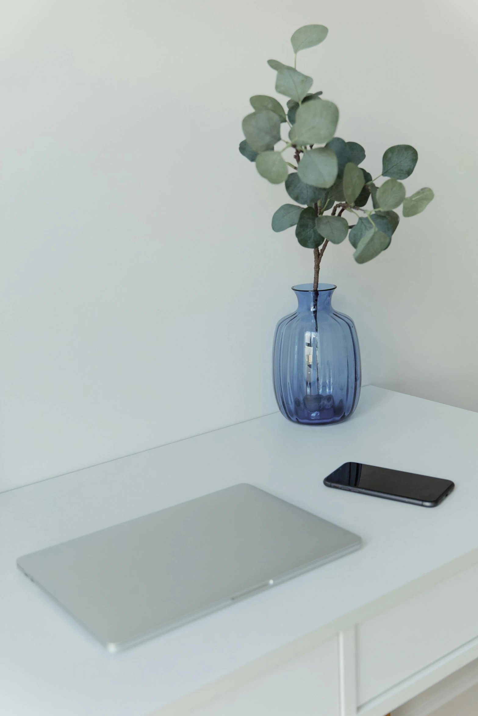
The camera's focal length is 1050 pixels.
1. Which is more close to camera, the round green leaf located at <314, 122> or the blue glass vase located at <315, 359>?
the round green leaf
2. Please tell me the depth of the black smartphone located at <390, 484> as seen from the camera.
115.1 cm
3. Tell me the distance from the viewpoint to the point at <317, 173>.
109.5 cm
